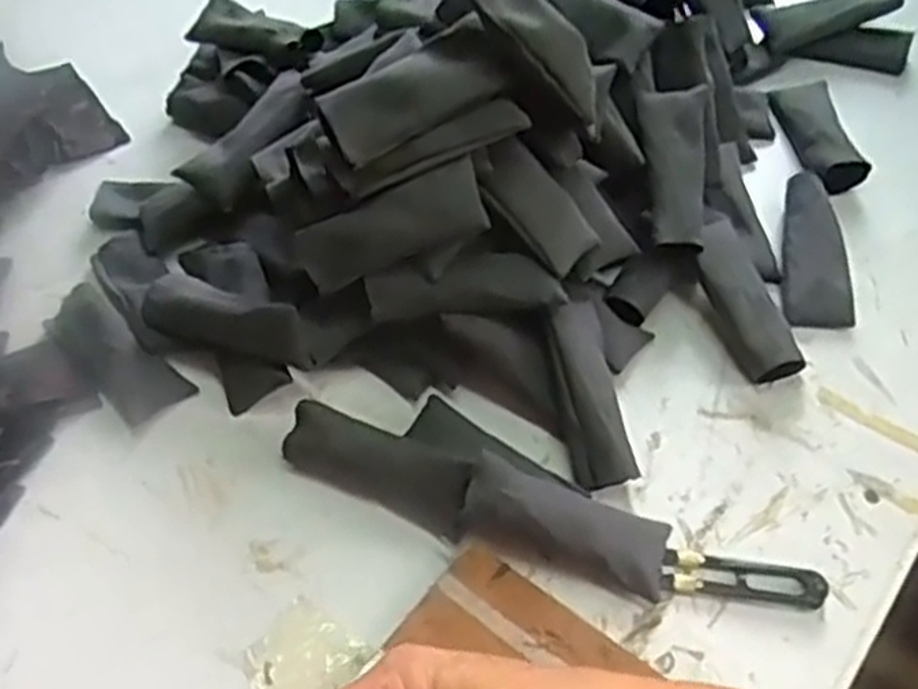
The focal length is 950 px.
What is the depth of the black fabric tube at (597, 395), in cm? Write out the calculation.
Edge pixels: (562, 305), (610, 486)
Physical size ≈ 10.1 cm
Apparent size = √((610 - 562)² + (486 - 305)²) = 187 px
Depth = focal length · physical size / apparent size = 950 · 10.1 / 187 = 51.3 cm
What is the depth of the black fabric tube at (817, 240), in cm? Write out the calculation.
Edge pixels: (801, 171), (821, 328)
Physical size ≈ 9.6 cm
Apparent size = √((821 - 801)² + (328 - 171)²) = 158 px
Depth = focal length · physical size / apparent size = 950 · 9.6 / 158 = 57.7 cm
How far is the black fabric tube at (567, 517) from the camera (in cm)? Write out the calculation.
Edge pixels: (468, 485), (663, 564)
Physical size ≈ 10.3 cm
Apparent size = √((663 - 468)² + (564 - 485)²) = 210 px
Depth = focal length · physical size / apparent size = 950 · 10.3 / 210 = 46.6 cm
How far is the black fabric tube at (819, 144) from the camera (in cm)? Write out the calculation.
Edge pixels: (793, 86), (849, 189)
Physical size ≈ 8.0 cm
Apparent size = √((849 - 793)² + (189 - 86)²) = 117 px
Depth = focal length · physical size / apparent size = 950 · 8.0 / 117 = 65.0 cm
